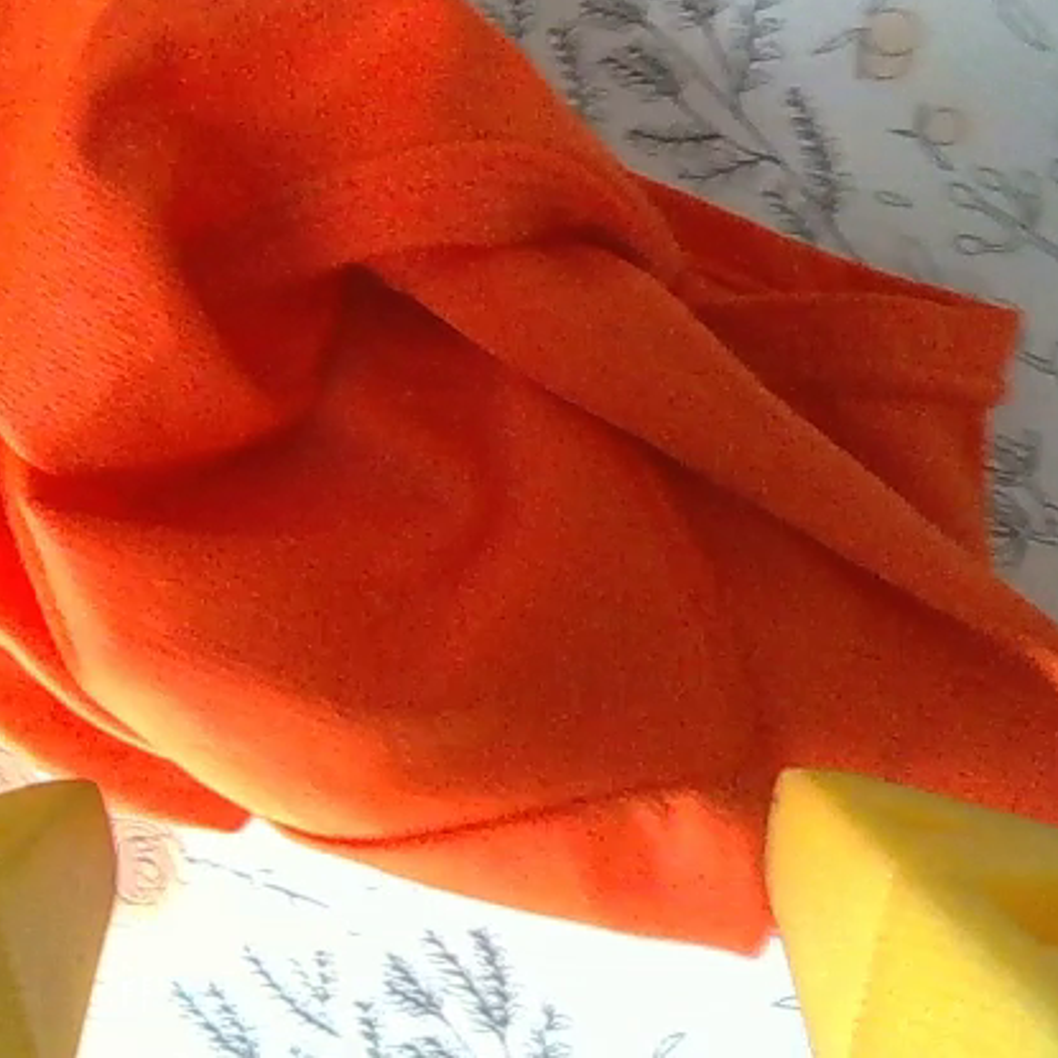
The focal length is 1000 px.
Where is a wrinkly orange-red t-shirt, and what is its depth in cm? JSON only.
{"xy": [136, 317], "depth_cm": 12.6}
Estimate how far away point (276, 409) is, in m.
0.14
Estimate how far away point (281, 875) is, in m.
0.21
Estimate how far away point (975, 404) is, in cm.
16.7
